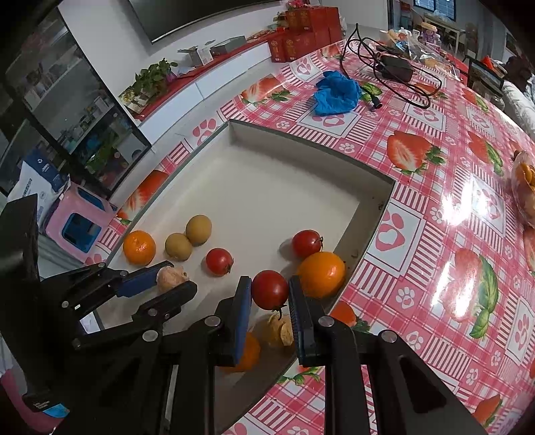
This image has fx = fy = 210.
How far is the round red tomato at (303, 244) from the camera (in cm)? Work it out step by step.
Actual size ~ 2.4 cm
Opposite edges: (293, 249), (320, 236)
Size in pixels = sqrt((320 - 293)**2 + (249 - 236)**2) = 30 px
Depth = focal length * actual size / size in pixels = 210 * 2.4 / 30 = 16.8 cm
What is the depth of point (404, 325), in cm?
13.0
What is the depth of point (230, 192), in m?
0.221
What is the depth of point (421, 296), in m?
0.136
